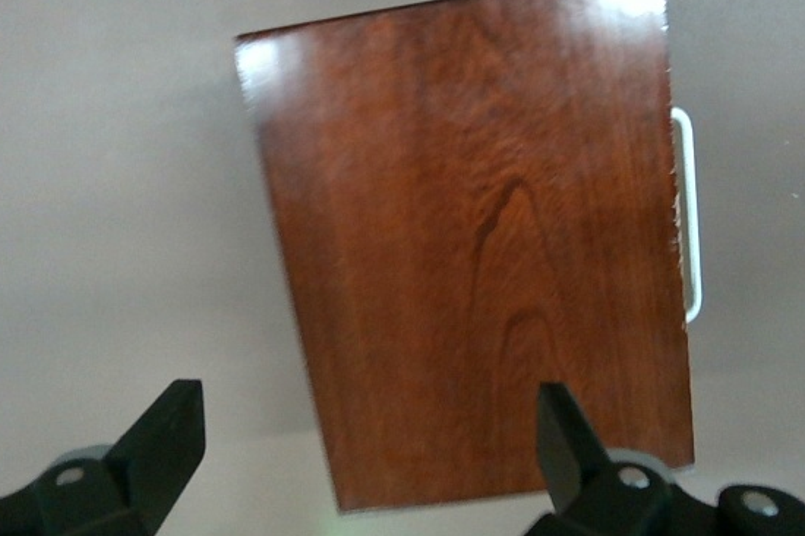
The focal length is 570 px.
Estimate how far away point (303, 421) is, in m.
0.635
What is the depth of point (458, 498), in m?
0.406
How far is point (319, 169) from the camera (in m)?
0.360
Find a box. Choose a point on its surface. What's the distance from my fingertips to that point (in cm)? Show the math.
Where the fingertips would meet: at (370, 411), depth ≈ 16.4 cm
Box: at (474, 235), depth ≈ 36.6 cm
Ahead = object depth − fingertip depth = 36.6 − 16.4 = 20.2 cm
Right of the fingertips ≈ 5.5 cm
Down from the fingertips ≈ -3.8 cm
Distance = √(ahead² + right² + down²) = √(20.2² + 5.5² + (-3.8)²) = 21.3 cm
